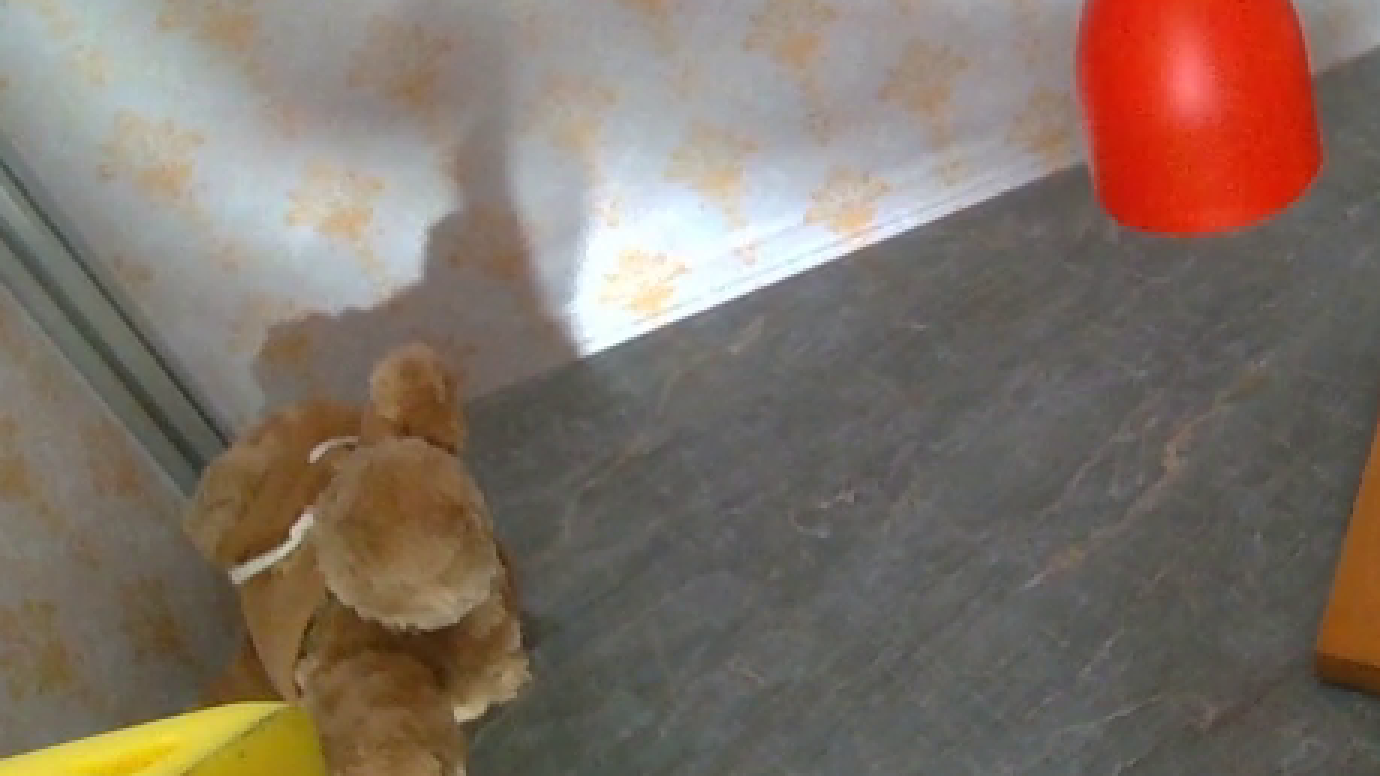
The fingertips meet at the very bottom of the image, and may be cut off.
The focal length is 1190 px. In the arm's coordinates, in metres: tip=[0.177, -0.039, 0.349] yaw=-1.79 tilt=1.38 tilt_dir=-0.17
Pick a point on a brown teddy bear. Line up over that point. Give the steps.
Brown teddy bear: at (341, 515)
Spot straight below the gripper: below the image
Offset right in the image ≈ -0.249 m
Offset up in the image ≈ 0.249 m
Image right, in the arm's axes = (cos(yaw), sin(yaw)) = (cos(-1.79), sin(-1.79)) = (-0.217, -0.976)
Image up, in the arm's axes = (-sin(yaw), cos(yaw)) = (0.976, -0.217)
Move = offset right · image right + offset up · image up = -0.249 · (-0.217, -0.976) + 0.249 · (0.976, -0.217) = (0.297, 0.189) m
New position = tip + move = (0.177, -0.039) + (0.297, 0.189) = (0.474, 0.150) m
Length of the move = √(0.297² + 0.189²) = 0.352 m
Lined up to begin with (within 0.02 m)? 0.352 ≥ 0.02, so no
